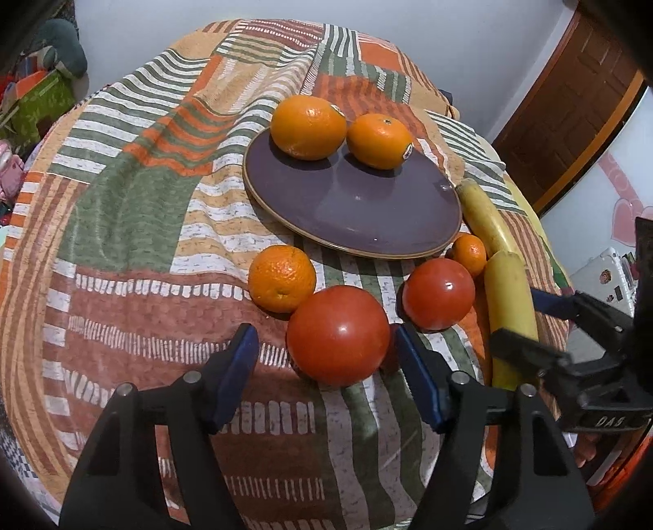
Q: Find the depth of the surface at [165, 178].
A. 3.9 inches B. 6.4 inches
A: B
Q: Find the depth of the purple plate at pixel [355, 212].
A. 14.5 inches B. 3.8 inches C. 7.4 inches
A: C
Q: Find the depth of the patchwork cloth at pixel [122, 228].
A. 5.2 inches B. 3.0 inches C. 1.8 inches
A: A
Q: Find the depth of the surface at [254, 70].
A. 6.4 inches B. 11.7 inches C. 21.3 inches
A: B
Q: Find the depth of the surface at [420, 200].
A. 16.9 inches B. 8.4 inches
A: B
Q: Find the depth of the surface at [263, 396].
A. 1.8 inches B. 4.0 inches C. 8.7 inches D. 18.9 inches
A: B
